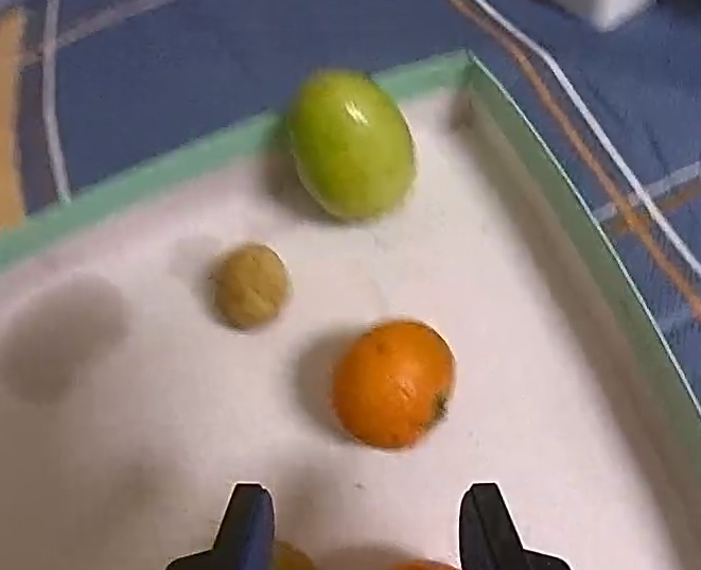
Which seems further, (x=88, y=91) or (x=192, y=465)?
(x=88, y=91)

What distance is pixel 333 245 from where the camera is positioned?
22.1 cm

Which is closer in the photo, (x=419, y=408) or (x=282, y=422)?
(x=419, y=408)

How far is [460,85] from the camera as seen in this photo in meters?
0.224

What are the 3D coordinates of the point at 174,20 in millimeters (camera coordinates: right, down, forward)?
(-88, -134, 300)

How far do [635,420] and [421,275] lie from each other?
0.082 m

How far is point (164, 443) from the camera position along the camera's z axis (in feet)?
0.643

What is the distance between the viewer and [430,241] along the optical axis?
21.6cm

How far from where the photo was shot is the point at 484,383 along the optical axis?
189mm

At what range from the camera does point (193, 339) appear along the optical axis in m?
0.212

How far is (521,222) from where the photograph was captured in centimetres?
21.3

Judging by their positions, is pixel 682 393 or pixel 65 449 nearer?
pixel 682 393

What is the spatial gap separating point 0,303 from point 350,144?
154 millimetres

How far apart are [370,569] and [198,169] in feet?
0.473

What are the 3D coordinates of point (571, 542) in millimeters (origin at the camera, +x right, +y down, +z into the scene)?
(61, 70, 162)

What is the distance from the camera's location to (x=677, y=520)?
6.23 inches

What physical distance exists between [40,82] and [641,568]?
333 millimetres
